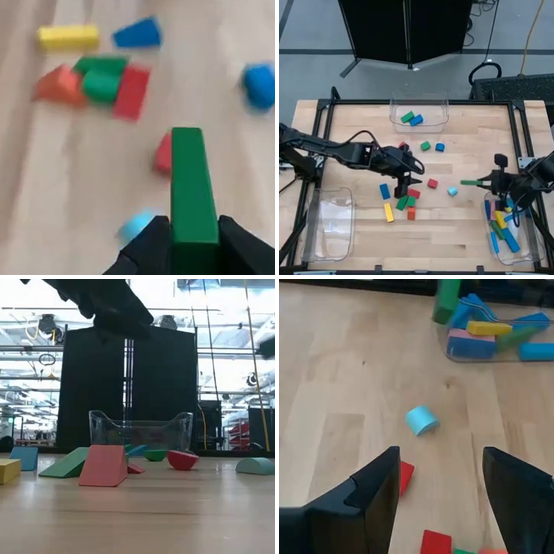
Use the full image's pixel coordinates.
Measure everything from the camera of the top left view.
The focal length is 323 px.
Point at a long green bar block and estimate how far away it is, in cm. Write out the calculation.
Pixel: (187, 205)
Opposite edges: (170, 211), (215, 211)
Size in pixels = 215 - 170 = 45 px
Real size: about 1.4 cm
Distance from the camera = focal length * real size / size in pixels = 323 * 1.4 / 45 = 10.0 cm
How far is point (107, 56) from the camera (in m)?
0.410
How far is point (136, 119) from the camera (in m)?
0.357
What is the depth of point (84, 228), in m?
0.285
